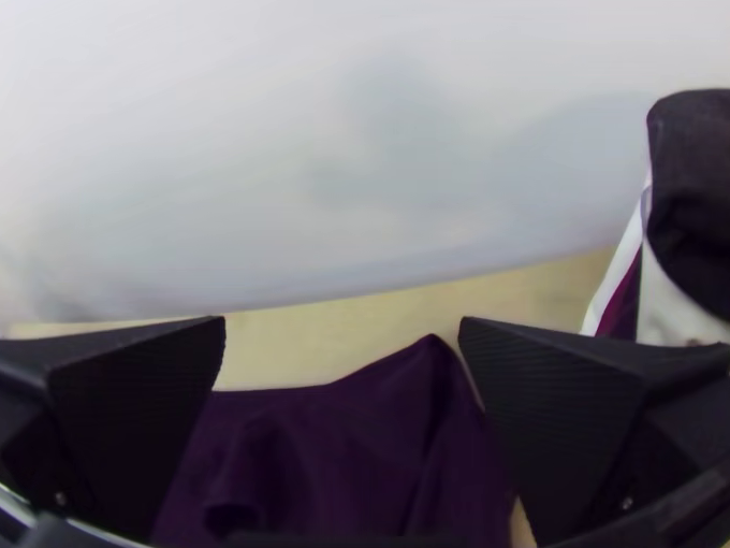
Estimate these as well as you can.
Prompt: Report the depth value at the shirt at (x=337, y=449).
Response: ~25.3 centimeters.

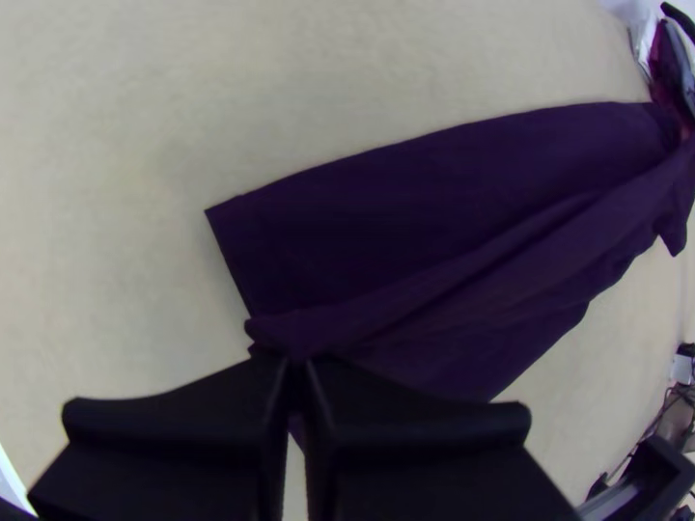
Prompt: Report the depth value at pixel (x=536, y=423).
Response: ~23.2 centimeters.

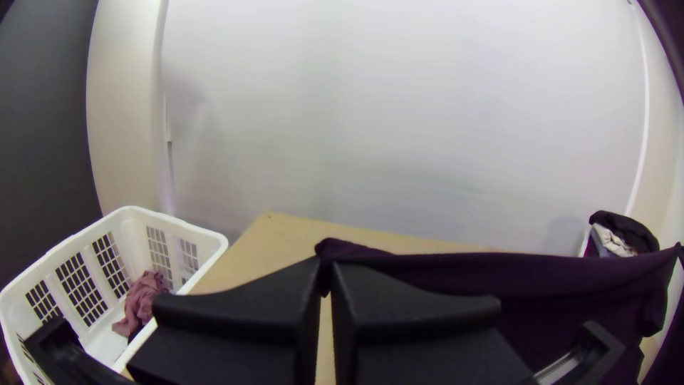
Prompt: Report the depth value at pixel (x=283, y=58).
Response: ~52.4 centimeters.

